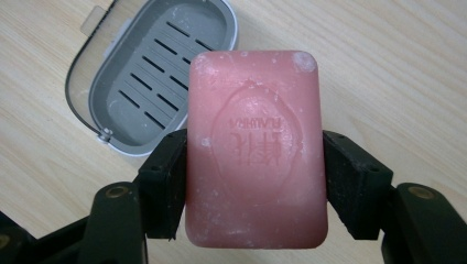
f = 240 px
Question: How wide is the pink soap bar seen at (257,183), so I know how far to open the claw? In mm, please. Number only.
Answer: 49

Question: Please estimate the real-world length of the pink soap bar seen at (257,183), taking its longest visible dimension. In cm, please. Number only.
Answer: 7.1

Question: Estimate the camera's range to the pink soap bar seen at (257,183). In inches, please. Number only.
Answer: 3.3

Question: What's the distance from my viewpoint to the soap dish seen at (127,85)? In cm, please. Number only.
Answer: 18.7

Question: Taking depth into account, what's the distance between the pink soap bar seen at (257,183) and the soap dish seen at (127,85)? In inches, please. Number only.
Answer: 5.8

